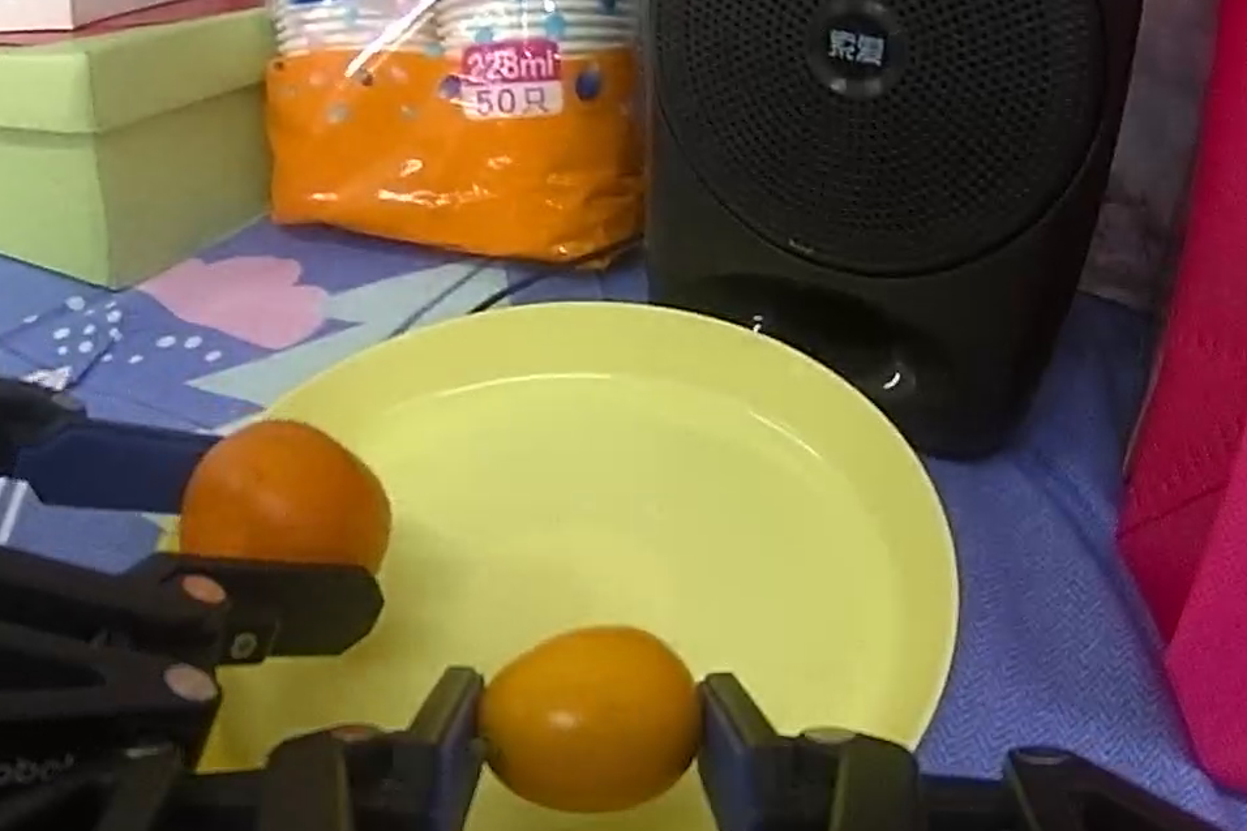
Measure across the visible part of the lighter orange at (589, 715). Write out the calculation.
Actual size ≈ 2.5 cm
Edges: (589, 628), (589, 813)
Size in the image = 813 − 628 = 185 px
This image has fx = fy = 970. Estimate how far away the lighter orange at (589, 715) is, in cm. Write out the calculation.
Depth = focal length × actual size ÷ size in the image = 970 × 2.5 ÷ 185 = 13.1 cm
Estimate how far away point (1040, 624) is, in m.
0.215
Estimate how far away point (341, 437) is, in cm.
26.6
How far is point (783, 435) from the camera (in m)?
0.255
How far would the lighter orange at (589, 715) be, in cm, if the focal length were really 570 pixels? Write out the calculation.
Depth = focal length × actual size ÷ size in the image = 570 × 2.5 ÷ 185 = 7.7 cm
